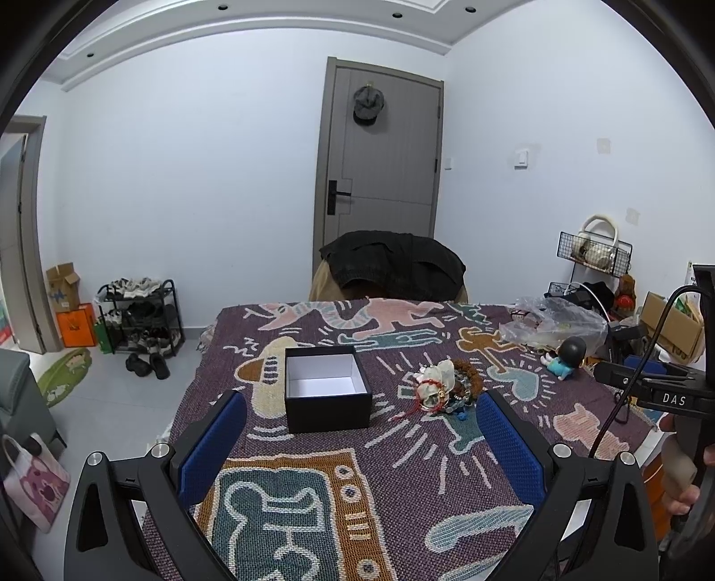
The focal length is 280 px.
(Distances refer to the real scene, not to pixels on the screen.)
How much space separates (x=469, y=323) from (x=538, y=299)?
0.694ft

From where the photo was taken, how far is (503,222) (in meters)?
1.254

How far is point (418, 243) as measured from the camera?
36.63 inches

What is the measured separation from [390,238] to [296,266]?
3.523ft

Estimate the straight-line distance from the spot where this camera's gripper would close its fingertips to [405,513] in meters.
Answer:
0.198

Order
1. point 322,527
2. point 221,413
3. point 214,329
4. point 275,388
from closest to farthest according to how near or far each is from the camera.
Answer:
point 221,413 → point 322,527 → point 275,388 → point 214,329

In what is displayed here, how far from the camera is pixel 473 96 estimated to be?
48.81 inches

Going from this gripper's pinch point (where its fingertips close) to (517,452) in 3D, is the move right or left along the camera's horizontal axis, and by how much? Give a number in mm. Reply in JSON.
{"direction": "right", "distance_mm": 54}

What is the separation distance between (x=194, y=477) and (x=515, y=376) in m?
0.528

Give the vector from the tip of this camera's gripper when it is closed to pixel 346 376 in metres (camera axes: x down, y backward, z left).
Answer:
(0.071, -0.304, 0.021)

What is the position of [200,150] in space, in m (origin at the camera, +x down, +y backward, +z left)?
(-1.047, -1.353, 1.041)

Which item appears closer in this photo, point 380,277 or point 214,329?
point 214,329

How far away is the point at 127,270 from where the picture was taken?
148.0 cm

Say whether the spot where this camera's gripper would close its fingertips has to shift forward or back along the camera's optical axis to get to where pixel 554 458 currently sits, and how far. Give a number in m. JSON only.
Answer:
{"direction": "back", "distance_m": 0.070}

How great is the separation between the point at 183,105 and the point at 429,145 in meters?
1.784

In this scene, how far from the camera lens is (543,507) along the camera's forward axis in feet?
0.147

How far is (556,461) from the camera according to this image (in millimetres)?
59

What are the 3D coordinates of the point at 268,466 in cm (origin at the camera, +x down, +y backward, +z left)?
(17.3, -25.9, 10.1)

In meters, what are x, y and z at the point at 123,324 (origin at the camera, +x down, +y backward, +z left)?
(0.097, -1.414, 1.676)

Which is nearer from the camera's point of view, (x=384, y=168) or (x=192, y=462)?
(x=192, y=462)

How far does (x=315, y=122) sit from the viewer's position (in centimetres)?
148.0

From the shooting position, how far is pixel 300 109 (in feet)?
4.647

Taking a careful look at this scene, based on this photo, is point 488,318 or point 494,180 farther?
point 494,180

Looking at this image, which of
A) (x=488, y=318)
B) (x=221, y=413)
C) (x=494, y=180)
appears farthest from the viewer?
(x=494, y=180)

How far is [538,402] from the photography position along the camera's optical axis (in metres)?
0.380

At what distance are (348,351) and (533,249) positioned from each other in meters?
1.108

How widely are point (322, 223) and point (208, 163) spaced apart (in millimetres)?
909
